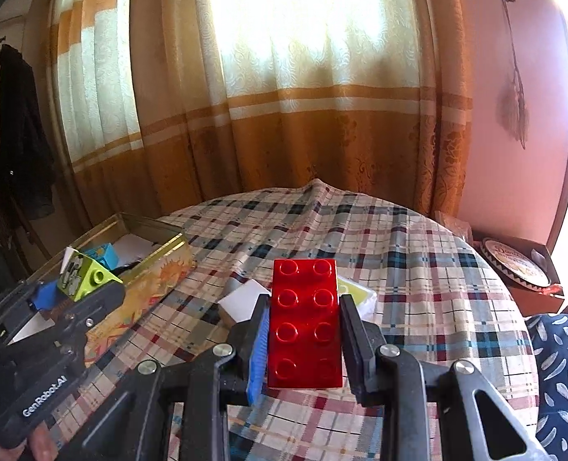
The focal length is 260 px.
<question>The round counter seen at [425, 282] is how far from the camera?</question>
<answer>Looking through the camera, the round counter seen at [425, 282] is about 21.1 cm away.</answer>
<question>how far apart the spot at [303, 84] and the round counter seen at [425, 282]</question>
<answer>The direct distance between the spot at [303, 84] and the round counter seen at [425, 282] works out to 55.6 cm.</answer>
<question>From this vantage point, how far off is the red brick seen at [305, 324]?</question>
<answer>The estimated depth of the red brick seen at [305, 324] from the camera is 10.2 cm.</answer>
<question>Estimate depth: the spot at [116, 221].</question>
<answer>The camera sees the spot at [116, 221] at a depth of 36.5 cm.</answer>
